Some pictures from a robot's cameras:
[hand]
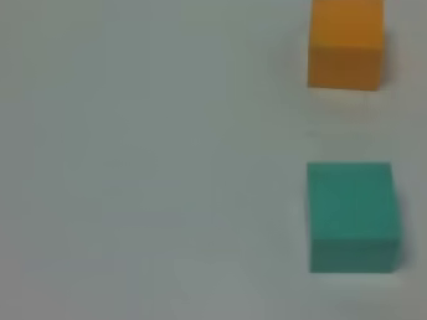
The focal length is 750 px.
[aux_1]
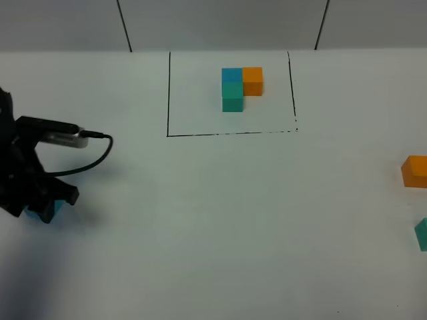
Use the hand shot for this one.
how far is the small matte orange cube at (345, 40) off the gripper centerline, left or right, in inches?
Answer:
3.7 in to the right
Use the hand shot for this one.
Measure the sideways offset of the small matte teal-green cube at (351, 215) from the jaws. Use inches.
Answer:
3.2 in to the right
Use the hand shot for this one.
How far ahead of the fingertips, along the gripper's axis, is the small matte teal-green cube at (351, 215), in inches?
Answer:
Roughly 7.8 in
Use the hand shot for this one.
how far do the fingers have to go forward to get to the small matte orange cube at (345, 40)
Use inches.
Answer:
Roughly 11.4 in
